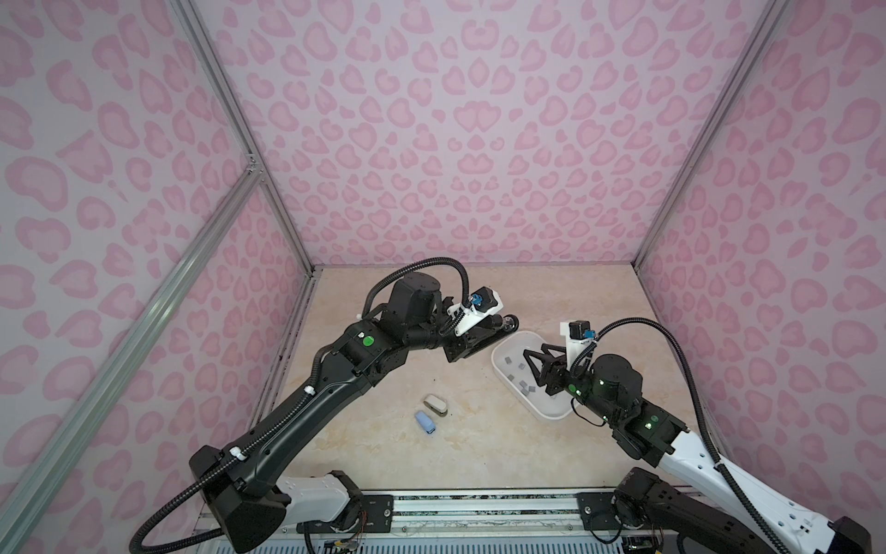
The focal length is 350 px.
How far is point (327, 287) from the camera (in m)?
1.19
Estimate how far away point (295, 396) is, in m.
0.44
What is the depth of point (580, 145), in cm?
95.1
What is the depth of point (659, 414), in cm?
55.3
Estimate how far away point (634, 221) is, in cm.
113.2
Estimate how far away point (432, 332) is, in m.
0.56
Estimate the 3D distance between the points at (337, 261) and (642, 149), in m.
1.03
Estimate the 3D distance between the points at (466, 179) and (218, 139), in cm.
63.1
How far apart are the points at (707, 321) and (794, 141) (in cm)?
45.8
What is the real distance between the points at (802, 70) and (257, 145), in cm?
123.8
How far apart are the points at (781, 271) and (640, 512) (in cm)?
58.4
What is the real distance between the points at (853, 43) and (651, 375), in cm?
76.6
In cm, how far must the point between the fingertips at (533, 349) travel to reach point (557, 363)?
8.8
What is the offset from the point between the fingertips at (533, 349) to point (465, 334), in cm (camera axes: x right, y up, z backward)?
-15.0, 5.1, 16.7
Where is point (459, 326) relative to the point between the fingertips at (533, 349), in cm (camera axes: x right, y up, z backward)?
-15.9, 6.4, 17.3
